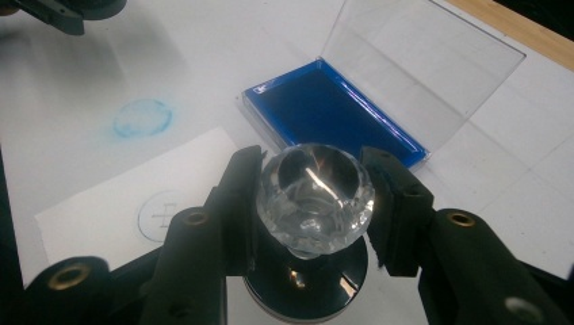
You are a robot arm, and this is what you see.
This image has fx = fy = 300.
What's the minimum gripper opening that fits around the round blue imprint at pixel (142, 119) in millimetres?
48

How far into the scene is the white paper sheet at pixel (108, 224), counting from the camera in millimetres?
200

